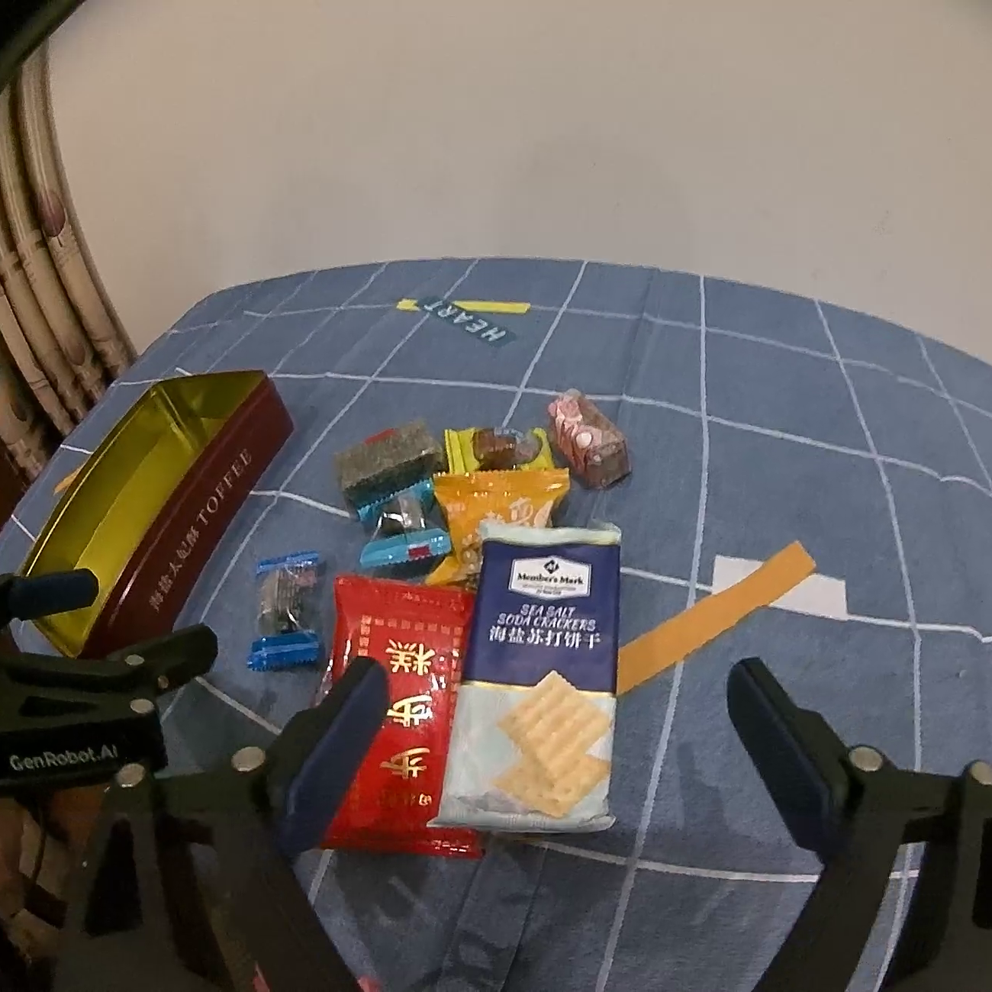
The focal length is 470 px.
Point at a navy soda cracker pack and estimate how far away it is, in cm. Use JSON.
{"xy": [528, 766], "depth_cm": 13.6}
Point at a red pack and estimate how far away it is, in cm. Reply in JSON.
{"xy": [413, 628], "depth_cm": 17.3}
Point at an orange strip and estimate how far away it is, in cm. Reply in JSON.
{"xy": [719, 611], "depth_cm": 20.4}
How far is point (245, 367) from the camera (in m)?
0.376
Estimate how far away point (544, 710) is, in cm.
14.7
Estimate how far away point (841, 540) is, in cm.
22.2
